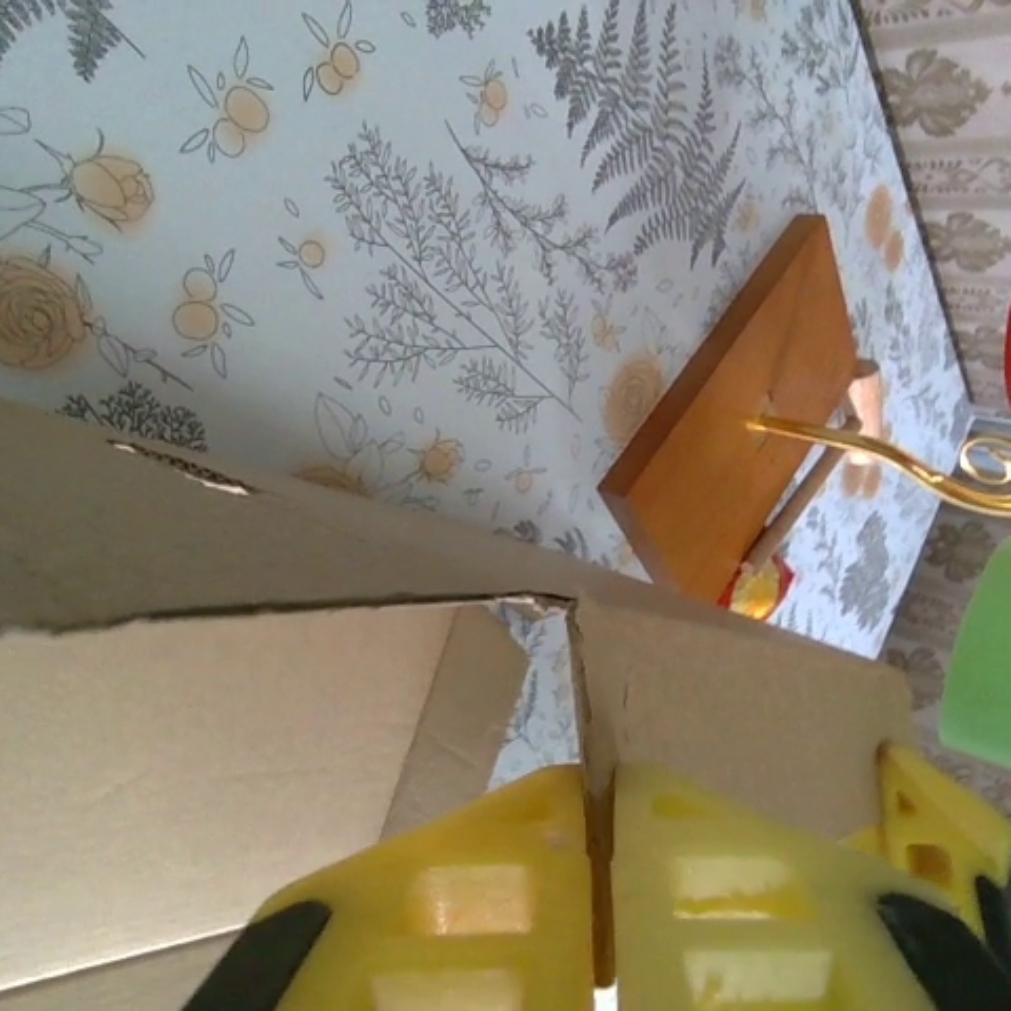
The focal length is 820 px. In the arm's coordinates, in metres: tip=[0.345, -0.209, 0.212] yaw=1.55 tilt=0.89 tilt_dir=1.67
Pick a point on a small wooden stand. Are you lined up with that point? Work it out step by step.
Small wooden stand: at (740, 411)
Where the gripper would land, going straight down: (19, 481)
Offset right in the image ≈ 0.322 m
Offset up in the image ≈ -0.042 m (measured in the arm's xy plane; from this camera angle, the point appears above the landing spot)
Image right, in the arm's axes = (cos(yaw), sin(yaw)) = (cos(1.55), sin(1.55)) = (0.021, 1.000)
Image up, in the arm's axes = (-sin(yaw), cos(yaw)) = (-1.000, 0.021)
Move = offset right · image right + offset up · image up = 0.322 · (0.021, 1.000) + (-0.042) · (-1.000, 0.021) = (0.049, 0.321) m
Goal = tip + move = (0.345, -0.209) + (0.049, 0.321) = (0.394, 0.112) m
Length of the move = √(0.049² + 0.321²) = 0.325 m
Lined up (within 0.02 m)? 0.325 ≥ 0.02, so no
